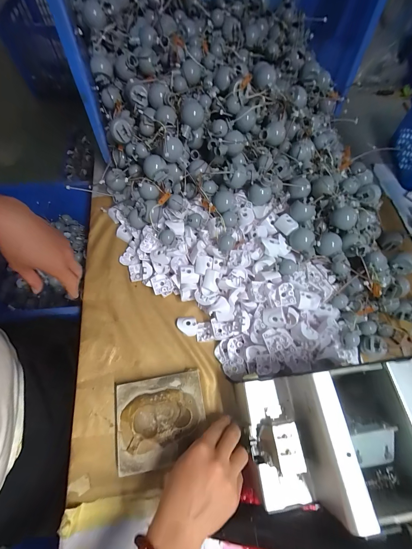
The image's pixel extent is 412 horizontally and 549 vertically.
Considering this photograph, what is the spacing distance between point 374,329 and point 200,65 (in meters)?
0.59

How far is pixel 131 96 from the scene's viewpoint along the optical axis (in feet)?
1.44

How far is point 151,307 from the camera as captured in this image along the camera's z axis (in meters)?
0.41

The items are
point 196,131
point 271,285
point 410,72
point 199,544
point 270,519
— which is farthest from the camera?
point 410,72

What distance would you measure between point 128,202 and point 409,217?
63.2cm

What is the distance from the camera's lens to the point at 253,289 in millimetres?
363

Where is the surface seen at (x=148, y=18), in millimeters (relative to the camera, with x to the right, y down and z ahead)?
(-141, -632, 587)

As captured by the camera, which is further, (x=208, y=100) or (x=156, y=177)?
(x=208, y=100)

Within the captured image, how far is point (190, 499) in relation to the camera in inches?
9.23

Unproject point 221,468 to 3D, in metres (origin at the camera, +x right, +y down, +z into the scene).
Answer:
(0.016, 0.201, 0.246)

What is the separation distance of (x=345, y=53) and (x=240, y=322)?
607mm

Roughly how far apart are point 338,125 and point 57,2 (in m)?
0.53

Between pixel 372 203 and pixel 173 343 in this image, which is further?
pixel 372 203

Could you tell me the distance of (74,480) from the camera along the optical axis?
307 mm

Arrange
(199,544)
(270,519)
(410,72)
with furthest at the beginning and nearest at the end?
(410,72)
(270,519)
(199,544)

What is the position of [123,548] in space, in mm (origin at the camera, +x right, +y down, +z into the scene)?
(-98, 324, 282)

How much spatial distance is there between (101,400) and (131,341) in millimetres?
89

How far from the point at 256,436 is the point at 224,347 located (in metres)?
0.13

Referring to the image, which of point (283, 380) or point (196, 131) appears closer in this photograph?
point (283, 380)

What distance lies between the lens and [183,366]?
371 millimetres

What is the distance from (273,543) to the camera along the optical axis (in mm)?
241

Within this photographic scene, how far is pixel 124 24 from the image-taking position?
1.713 ft

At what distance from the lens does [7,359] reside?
1.018 feet
